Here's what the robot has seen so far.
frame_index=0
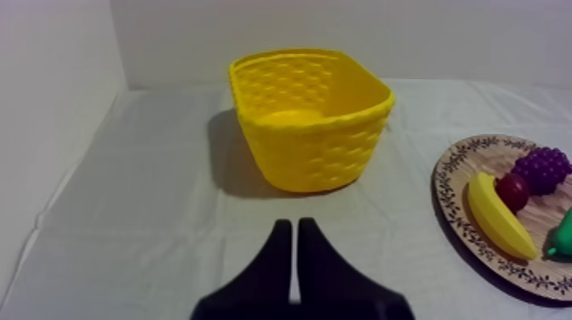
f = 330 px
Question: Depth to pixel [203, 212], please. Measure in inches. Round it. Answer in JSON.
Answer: {"answer_in": 15}

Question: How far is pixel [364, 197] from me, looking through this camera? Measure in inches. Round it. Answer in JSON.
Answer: {"answer_in": 16}

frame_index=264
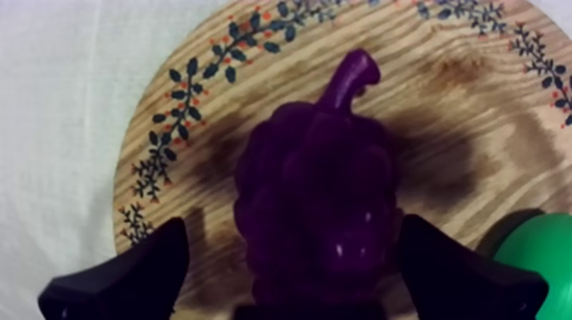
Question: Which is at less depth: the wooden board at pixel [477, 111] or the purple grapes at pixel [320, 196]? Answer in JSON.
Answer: {"answer": "purple grapes"}

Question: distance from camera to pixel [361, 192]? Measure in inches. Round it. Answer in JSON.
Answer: {"answer_in": 4}

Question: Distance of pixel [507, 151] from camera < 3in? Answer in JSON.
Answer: {"answer": false}

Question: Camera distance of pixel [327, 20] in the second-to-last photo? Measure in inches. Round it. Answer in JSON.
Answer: {"answer_in": 25}

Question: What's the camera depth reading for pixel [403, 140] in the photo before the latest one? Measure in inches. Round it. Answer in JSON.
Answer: {"answer_in": 20}

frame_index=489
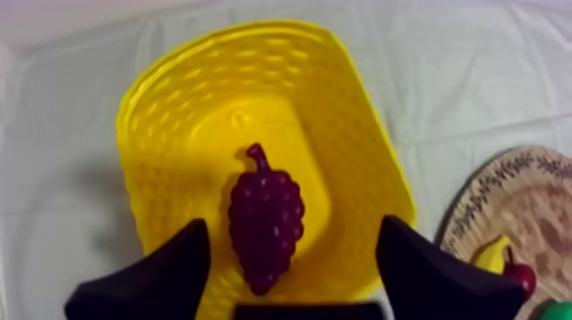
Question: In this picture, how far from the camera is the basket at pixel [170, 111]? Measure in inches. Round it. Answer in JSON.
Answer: {"answer_in": 12}

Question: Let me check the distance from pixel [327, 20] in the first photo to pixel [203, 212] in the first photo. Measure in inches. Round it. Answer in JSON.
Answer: {"answer_in": 18}

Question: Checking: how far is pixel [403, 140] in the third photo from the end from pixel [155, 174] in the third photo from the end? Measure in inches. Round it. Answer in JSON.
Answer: {"answer_in": 15}

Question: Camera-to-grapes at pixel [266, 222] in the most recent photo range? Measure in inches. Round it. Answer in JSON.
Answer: {"answer_in": 11}

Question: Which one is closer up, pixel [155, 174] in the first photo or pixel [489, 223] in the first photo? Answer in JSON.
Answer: {"answer": "pixel [489, 223] in the first photo"}

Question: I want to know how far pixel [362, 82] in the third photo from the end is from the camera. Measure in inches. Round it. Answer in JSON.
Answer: {"answer_in": 18}

